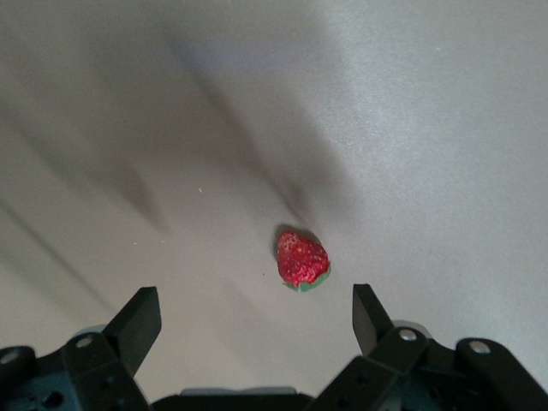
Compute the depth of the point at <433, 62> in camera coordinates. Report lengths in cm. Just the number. 16.8
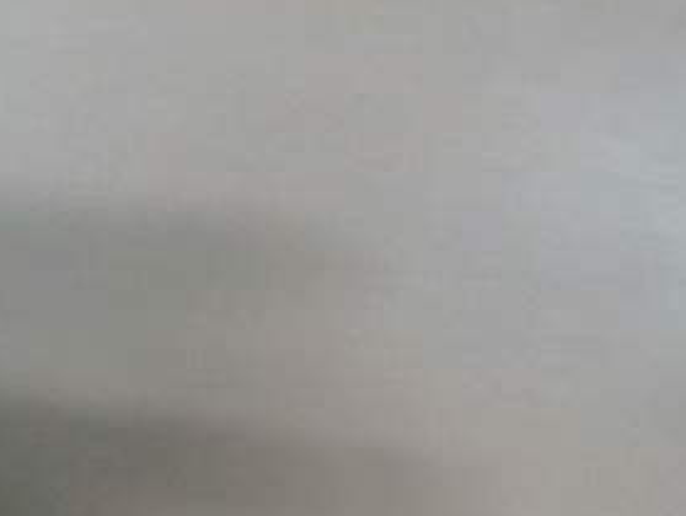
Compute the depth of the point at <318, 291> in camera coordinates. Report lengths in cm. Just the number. 29.2
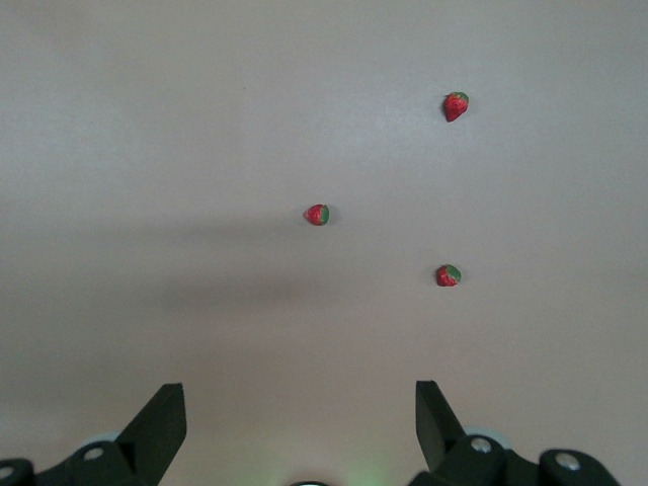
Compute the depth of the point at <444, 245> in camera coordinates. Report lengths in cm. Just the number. 60.3
